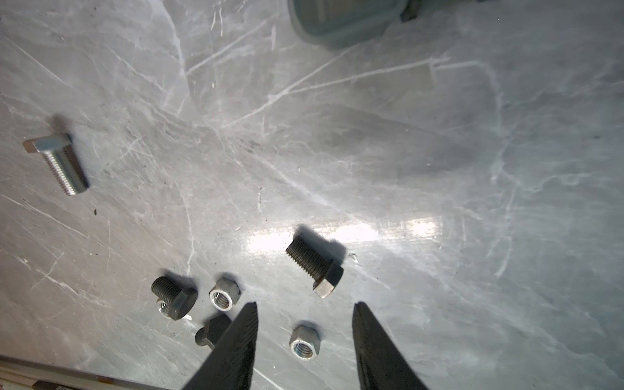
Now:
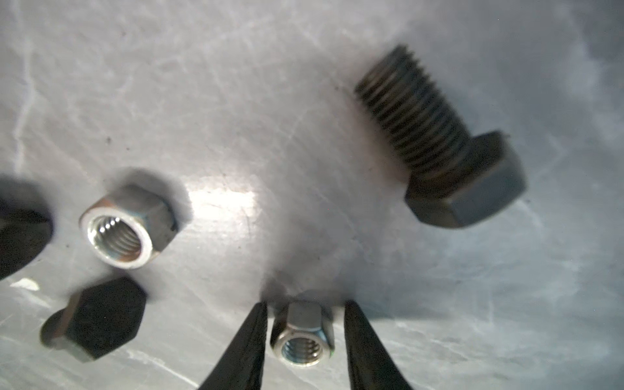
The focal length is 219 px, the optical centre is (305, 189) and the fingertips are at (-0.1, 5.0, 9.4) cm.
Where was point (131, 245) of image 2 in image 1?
[225, 302]
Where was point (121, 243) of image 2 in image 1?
[222, 301]
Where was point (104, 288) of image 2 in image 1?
[217, 319]
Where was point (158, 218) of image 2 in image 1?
[233, 291]
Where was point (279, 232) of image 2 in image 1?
[279, 293]
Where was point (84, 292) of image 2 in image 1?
[210, 321]
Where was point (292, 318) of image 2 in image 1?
[300, 335]
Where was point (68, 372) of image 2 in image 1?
[201, 361]
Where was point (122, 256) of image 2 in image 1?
[222, 306]
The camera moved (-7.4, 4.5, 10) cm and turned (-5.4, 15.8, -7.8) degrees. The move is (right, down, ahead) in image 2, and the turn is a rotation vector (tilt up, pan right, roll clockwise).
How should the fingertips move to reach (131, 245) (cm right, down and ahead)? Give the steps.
Match in image 1: (225, 302)
Lens distortion: small, but non-square pixels can throw off triangulation
Estimated depth ~ 7.5 cm
Right of the camera = (x - centre x) * depth / focal length = (131 - 305) * 7.5 / 219 = -6.0 cm
Down from the camera = (y - centre y) * depth / focal length = (245 - 189) * 7.5 / 219 = 1.9 cm
Offset = (right, down, depth) - fingertips = (-6.0, 1.9, 7.5) - (-0.1, 5.0, 9.4) = (-5.9, -3.1, -1.9) cm
Between the fingers? no
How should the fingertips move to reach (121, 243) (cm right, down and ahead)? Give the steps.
Match in image 1: (222, 301)
Lens distortion: small, but non-square pixels can throw off triangulation
Estimated depth ~ 7.5 cm
Right of the camera = (x - centre x) * depth / focal length = (121 - 305) * 7.5 / 219 = -6.3 cm
Down from the camera = (y - centre y) * depth / focal length = (243 - 189) * 7.5 / 219 = 1.8 cm
Offset = (right, down, depth) - fingertips = (-6.3, 1.8, 7.5) - (-0.1, 5.0, 9.4) = (-6.2, -3.2, -1.9) cm
Between the fingers? no
